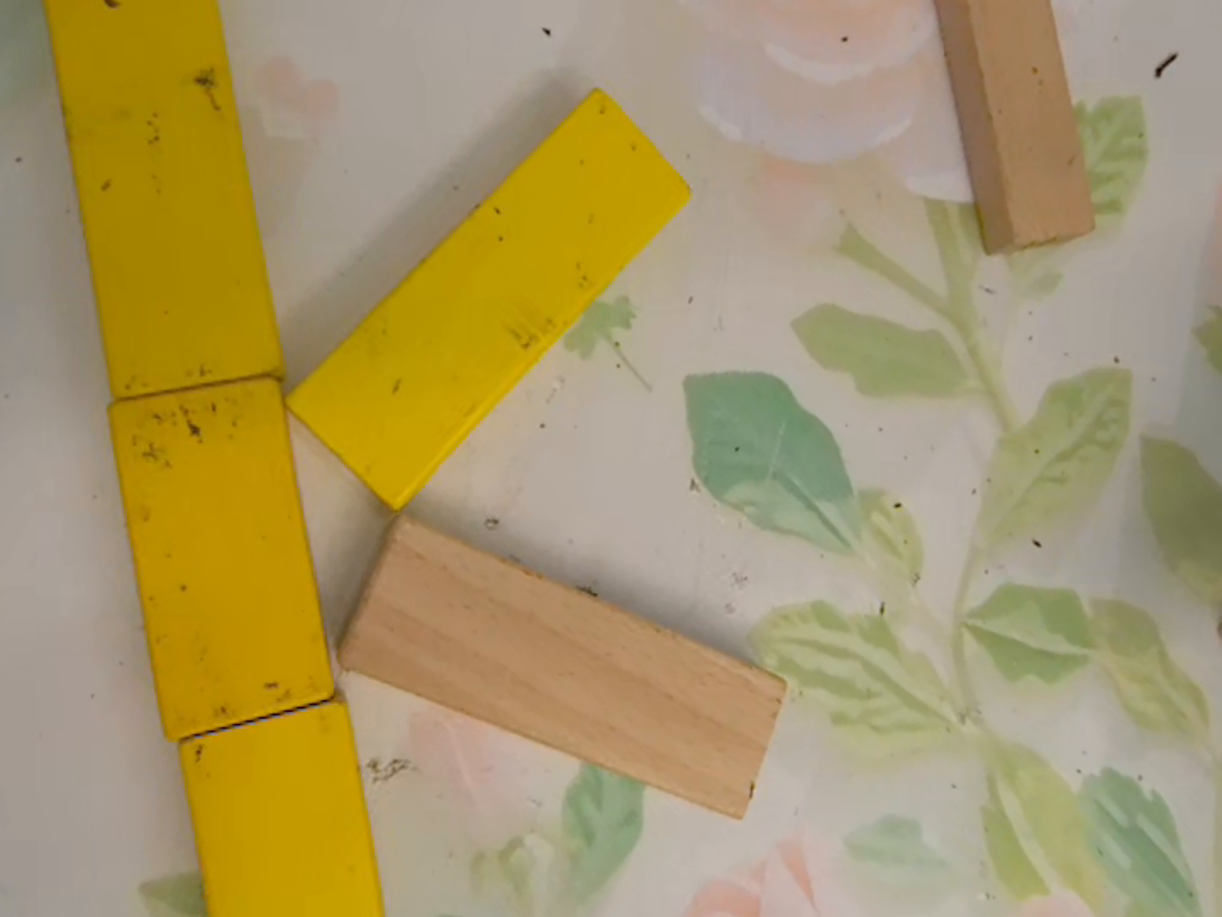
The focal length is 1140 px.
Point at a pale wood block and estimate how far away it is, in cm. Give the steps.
Pixel: (495, 641)
Edges: (364, 588), (765, 748)
Size in the image = √((765 − 364)² + (748 − 588)²) = 432 px
Actual size ≈ 8.8 cm
Distance = focal length × actual size / size in the image = 1140 × 8.8 / 432 = 23.2 cm
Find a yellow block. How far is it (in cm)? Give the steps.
Pixel: (529, 260)
Edges: (340, 459), (647, 140)
Size in the image = √((647 − 340)² + (459 − 140)²) = 443 px
Actual size ≈ 8.9 cm
Distance = focal length × actual size / size in the image = 1140 × 8.9 / 443 = 22.9 cm
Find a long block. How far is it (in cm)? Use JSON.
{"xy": [134, 41], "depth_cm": 21.5}
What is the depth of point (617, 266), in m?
0.243
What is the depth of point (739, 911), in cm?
25.5
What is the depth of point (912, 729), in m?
0.273
